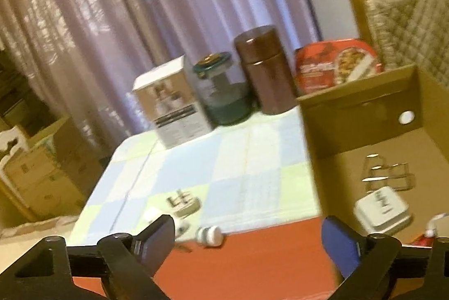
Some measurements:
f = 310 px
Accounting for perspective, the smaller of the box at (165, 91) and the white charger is the white charger.
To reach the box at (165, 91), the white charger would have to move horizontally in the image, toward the left.
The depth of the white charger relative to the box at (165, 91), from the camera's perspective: closer.
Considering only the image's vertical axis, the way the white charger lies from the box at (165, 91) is down.
